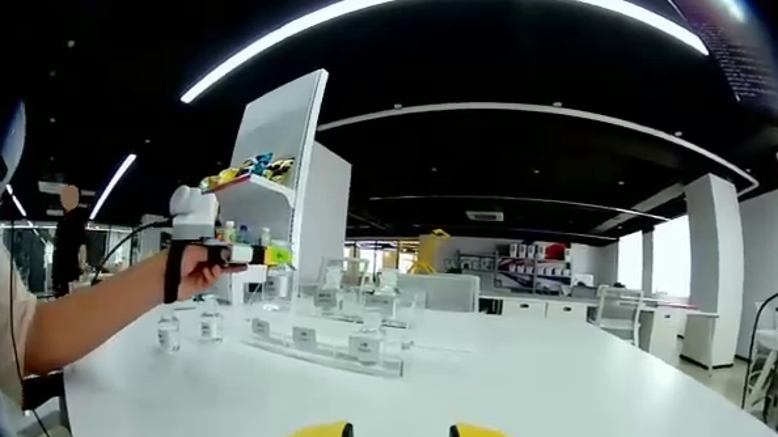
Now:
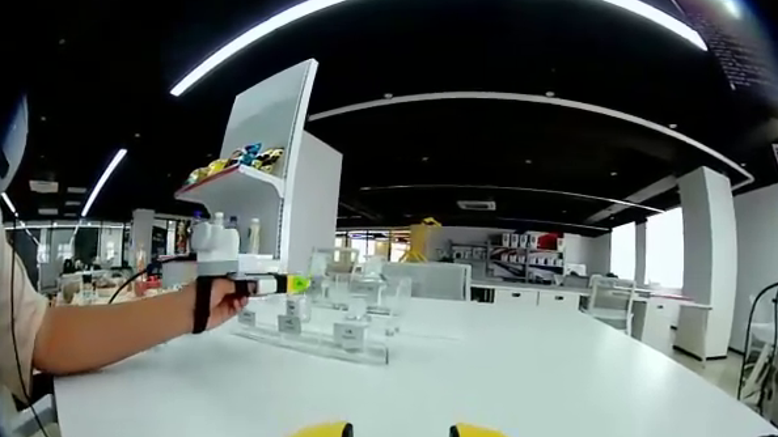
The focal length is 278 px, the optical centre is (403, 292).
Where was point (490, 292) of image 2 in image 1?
[498, 303]
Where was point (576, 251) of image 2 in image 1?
[584, 261]
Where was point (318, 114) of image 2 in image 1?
[328, 124]
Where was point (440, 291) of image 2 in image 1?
[449, 302]
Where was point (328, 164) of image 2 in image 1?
[337, 174]
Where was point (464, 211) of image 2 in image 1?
[472, 221]
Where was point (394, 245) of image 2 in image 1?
[402, 255]
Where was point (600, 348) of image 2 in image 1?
[607, 359]
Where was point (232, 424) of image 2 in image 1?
[251, 434]
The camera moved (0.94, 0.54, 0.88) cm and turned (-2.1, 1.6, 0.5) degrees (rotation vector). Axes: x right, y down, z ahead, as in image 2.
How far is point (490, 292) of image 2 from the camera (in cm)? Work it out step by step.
Match in image 1: (498, 303)
Lens distortion: small
With the camera's turn undone = (498, 303) rotated by (2.1, -1.6, -0.5) degrees = (489, 292)
Disparity in x = 489 - 490 = -1 px, too small to triangulate
Depth ~ 255.1 cm
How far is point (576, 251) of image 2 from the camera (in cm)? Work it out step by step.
Match in image 1: (584, 261)
Lens distortion: too large to triangulate
Depth ~ 509.5 cm
